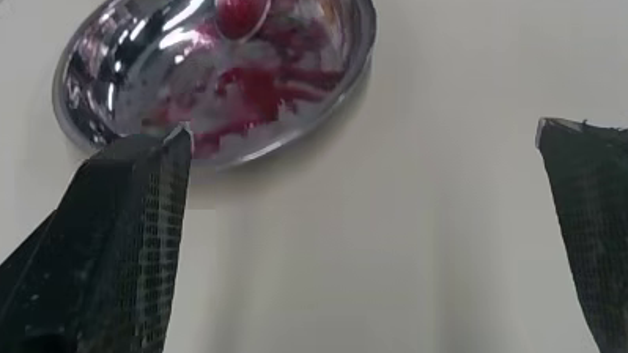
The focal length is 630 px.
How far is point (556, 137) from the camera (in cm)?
9.9
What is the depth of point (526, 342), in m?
0.180
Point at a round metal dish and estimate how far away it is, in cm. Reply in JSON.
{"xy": [147, 66], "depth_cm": 28.8}
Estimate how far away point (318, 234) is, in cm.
21.7
